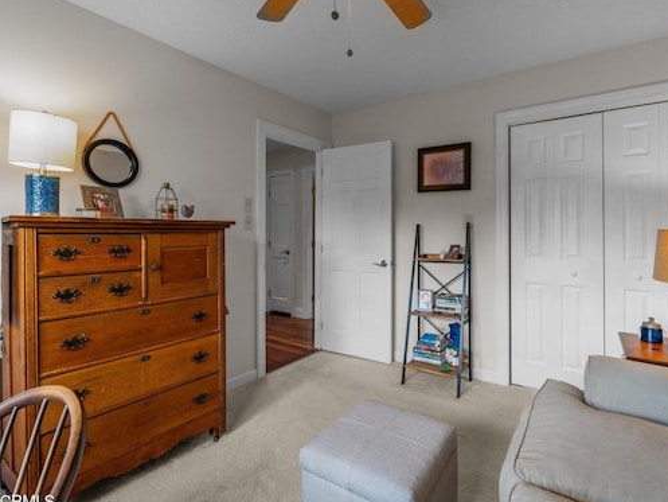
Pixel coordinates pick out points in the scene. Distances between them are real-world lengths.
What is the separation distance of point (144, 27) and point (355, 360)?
9.72ft

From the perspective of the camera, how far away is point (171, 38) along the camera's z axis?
7.87ft

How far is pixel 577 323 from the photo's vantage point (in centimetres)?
253

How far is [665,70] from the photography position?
214 centimetres

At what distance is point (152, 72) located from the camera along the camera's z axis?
7.97ft

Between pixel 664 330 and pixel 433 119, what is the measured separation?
2254 millimetres

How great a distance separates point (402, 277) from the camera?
335cm

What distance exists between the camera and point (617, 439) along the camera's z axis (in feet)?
3.73

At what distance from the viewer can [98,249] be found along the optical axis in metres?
1.75

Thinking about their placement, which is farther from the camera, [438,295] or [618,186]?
[438,295]

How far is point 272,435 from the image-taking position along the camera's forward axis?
2261 mm

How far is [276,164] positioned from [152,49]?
3082mm

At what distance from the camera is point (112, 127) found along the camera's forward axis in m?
2.26

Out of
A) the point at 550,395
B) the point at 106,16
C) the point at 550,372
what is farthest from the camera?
the point at 550,372

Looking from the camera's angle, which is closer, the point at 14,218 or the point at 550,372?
the point at 14,218

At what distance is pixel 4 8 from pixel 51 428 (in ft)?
6.35

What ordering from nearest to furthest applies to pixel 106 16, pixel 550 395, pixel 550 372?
pixel 550 395, pixel 106 16, pixel 550 372

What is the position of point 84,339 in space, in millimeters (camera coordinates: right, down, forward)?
(-1071, 381, 1723)

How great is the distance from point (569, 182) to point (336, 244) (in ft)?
6.71

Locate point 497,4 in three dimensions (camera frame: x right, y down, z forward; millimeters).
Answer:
(888, -1326, 1896)

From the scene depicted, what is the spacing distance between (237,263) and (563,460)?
2.39 m

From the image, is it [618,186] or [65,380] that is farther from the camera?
[618,186]

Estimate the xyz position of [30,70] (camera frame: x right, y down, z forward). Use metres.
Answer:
(-1.50, -0.90, 1.96)
